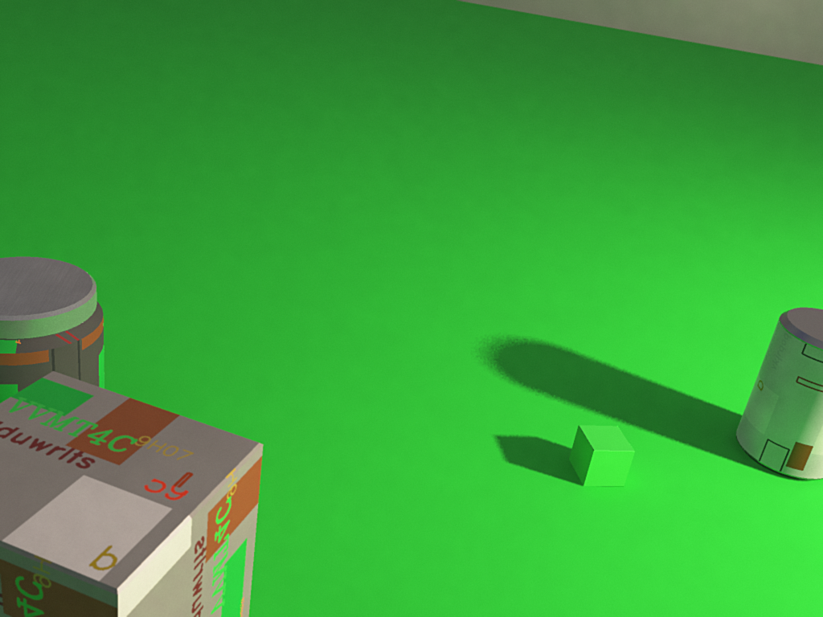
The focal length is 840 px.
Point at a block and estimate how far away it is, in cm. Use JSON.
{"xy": [601, 455], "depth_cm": 56.3}
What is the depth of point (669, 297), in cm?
90.0
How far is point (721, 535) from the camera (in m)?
0.547
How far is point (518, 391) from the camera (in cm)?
67.5
